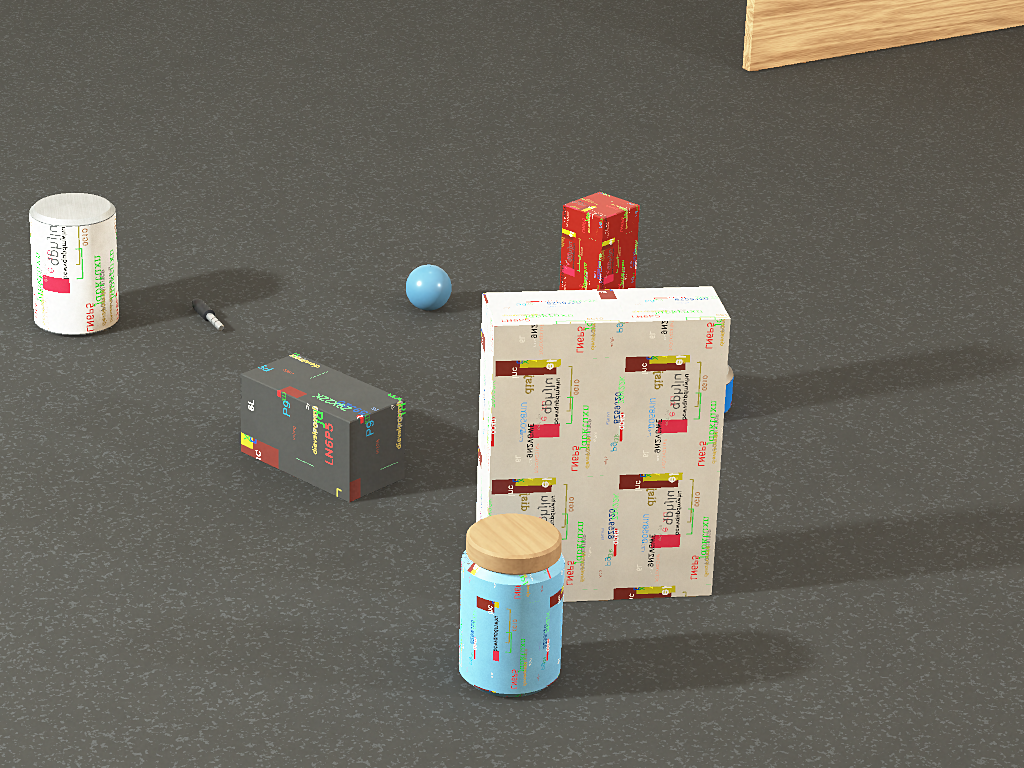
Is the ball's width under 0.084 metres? yes
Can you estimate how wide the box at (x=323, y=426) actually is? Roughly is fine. 0.1 metres
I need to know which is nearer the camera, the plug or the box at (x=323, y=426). the box
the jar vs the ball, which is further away the ball
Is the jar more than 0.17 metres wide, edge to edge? no
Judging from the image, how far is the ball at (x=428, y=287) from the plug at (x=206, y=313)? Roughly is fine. 0.2 metres
